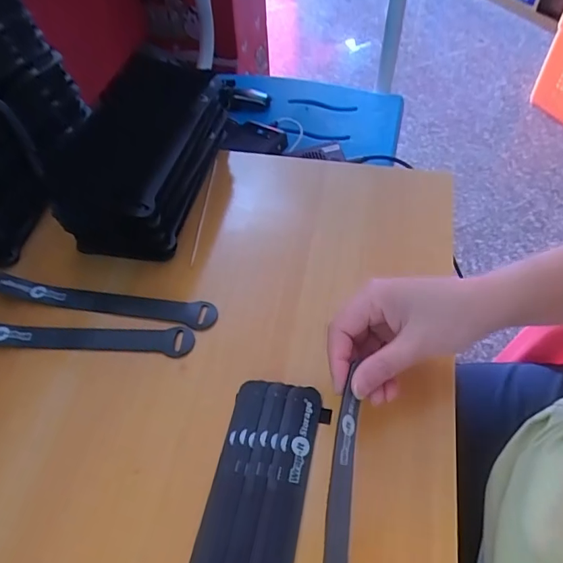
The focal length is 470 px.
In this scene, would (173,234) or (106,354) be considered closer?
(106,354)

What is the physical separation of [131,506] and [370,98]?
0.730 m

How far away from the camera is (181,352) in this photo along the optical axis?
0.379 meters

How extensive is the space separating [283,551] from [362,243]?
14.10 inches

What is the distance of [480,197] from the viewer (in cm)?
128.0

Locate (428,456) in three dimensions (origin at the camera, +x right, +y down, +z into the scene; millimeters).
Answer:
(125, 149, 397)

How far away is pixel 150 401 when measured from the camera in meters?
0.357

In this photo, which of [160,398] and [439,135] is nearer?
[160,398]

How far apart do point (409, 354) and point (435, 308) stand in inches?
1.34

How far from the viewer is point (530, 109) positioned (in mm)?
1829

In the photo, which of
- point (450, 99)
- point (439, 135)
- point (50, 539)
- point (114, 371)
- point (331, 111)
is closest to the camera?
point (50, 539)

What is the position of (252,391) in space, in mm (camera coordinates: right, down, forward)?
(-22, 83, 352)

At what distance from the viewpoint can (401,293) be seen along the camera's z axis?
303 mm

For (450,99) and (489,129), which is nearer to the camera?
(489,129)

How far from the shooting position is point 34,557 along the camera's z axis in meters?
0.301

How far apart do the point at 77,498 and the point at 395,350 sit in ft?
0.784

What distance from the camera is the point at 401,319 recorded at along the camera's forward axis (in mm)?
301

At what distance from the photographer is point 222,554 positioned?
29.3cm

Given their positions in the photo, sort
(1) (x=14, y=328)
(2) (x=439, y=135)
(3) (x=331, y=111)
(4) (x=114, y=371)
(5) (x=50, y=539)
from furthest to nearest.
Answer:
(2) (x=439, y=135)
(3) (x=331, y=111)
(1) (x=14, y=328)
(4) (x=114, y=371)
(5) (x=50, y=539)

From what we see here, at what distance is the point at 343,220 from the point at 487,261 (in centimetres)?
69.0

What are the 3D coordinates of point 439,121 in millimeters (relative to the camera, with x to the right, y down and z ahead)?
(574, -582, 1695)

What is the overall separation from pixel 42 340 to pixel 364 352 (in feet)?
0.901

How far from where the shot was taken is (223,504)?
0.310 meters
